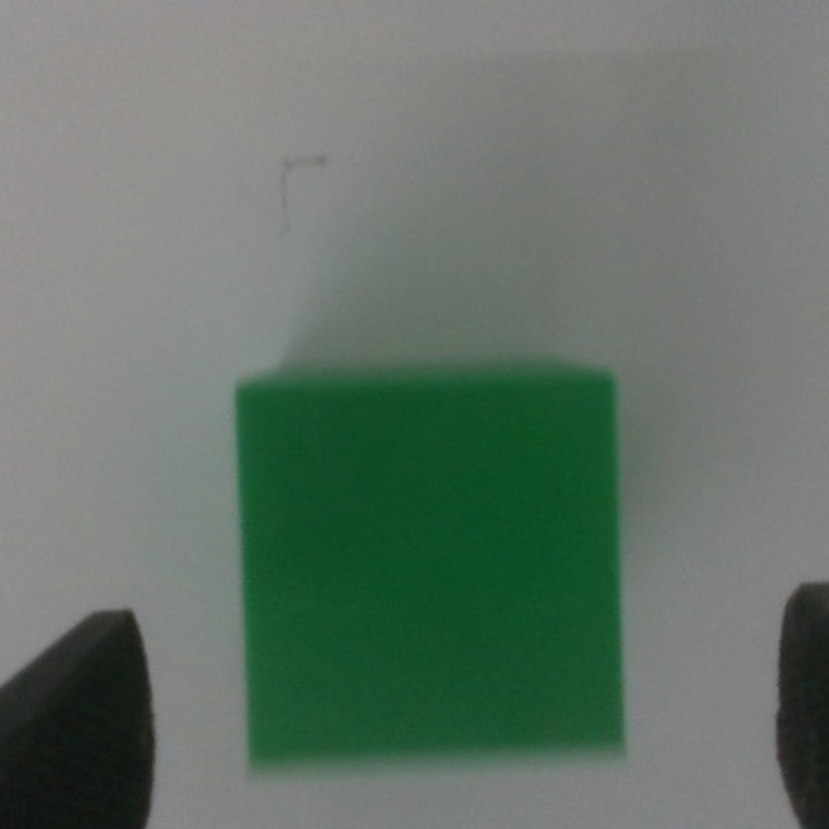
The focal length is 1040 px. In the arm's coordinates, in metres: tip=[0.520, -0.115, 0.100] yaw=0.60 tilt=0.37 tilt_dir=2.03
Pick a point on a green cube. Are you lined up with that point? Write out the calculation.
Green cube: at (431, 496)
Going straight down, the gripper lands at: (465, 616)
Error right in the picture ≈ -0.004 m
Error up in the picture ≈ 0.017 m
Picture right, in the arm's axes = (cos(yaw), sin(yaw)) = (cos(0.60), sin(0.60)) = (0.825, 0.565)
Picture up, in the arm's axes = (-sin(yaw), cos(yaw)) = (-0.565, 0.825)
Move = error right × picture right + error up × picture up = -0.004 × (0.825, 0.565) + 0.017 × (-0.565, 0.825) = (-0.013, 0.012) m
New position = tip + move = (0.520, -0.115) + (-0.013, 0.012) = (0.507, -0.103) m
Length of the move = √((-0.013)² + 0.012²) = 0.018 m
Lined up (within 0.02 m)? 0.018 < 0.02, so yes
